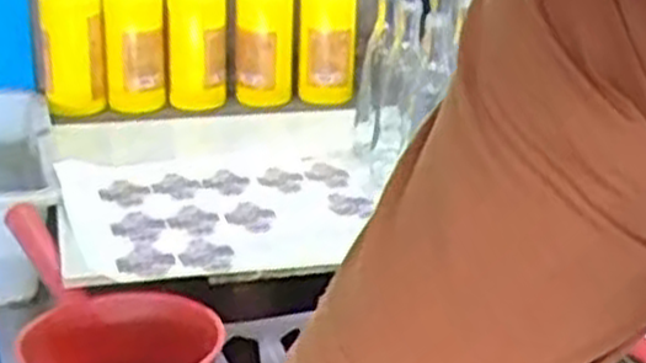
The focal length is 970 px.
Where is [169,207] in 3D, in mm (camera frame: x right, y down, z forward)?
(-173, 29, 1098)

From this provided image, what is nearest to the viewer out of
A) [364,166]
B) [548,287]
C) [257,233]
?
[548,287]

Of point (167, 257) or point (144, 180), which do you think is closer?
point (167, 257)

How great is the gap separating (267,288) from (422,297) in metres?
0.771

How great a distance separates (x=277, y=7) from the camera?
168.3cm

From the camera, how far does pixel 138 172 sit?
1.179 m

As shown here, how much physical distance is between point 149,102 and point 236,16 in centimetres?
20.2

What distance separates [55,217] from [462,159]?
88.4 cm

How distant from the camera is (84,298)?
93.3cm

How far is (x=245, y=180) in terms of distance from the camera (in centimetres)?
119.6

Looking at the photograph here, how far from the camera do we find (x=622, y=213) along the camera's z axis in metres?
0.244

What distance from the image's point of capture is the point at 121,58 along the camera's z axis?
1.540 metres

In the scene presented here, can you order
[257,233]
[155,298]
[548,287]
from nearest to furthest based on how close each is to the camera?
[548,287], [155,298], [257,233]

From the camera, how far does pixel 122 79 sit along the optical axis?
1520 millimetres

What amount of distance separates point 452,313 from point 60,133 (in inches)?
43.95

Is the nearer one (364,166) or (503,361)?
(503,361)

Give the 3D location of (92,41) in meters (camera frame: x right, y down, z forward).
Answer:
(-0.344, -0.210, 1.463)

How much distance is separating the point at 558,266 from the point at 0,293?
924mm

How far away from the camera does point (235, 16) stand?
1.579 metres

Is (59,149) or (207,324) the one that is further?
(59,149)

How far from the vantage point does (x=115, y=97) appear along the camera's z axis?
4.877ft

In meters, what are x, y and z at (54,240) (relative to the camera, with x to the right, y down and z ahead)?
(-0.293, 0.065, 1.071)

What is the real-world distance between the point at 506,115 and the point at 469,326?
56 mm
